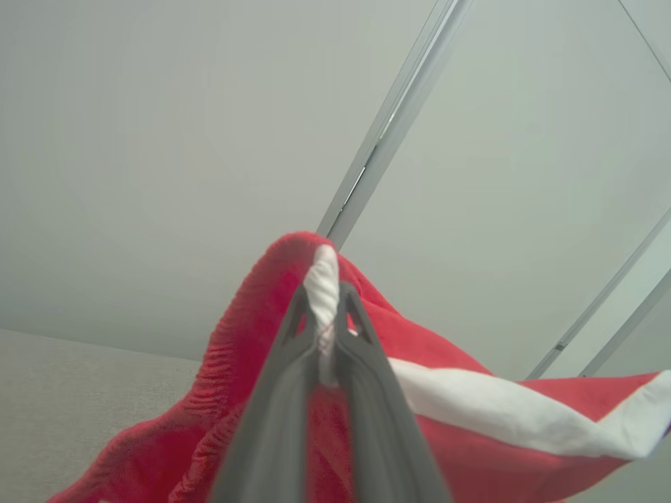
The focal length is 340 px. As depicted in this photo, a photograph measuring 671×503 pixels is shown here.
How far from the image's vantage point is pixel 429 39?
0.572 m

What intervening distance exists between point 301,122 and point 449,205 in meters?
0.373

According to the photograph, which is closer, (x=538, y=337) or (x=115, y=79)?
(x=115, y=79)

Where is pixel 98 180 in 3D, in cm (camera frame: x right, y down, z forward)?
(-35.9, -10.7, 51.5)

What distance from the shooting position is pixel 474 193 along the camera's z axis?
2.494ft

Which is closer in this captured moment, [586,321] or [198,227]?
[198,227]

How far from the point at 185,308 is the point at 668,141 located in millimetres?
1256

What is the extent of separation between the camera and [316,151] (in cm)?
61.2

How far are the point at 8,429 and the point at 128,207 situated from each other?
14.31 inches

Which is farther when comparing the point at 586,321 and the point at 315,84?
the point at 586,321

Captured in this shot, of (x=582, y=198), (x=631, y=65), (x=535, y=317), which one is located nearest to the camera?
(x=631, y=65)

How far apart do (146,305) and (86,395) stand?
335mm

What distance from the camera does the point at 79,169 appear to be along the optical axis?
0.497 meters

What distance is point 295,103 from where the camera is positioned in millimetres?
558

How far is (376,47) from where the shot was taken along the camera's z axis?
553mm

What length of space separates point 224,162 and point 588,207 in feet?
2.981

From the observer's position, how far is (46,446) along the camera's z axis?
0.880ft

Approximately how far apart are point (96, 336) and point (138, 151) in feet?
1.149

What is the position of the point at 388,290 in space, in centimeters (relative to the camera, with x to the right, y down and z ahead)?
(12.6, 9.3, 82.1)

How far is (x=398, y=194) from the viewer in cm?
71.1

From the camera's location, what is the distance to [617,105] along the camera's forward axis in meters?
0.775

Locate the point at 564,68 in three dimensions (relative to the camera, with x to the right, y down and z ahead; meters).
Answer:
(0.466, -0.372, 0.686)

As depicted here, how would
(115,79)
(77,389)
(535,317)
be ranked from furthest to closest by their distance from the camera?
1. (535,317)
2. (115,79)
3. (77,389)
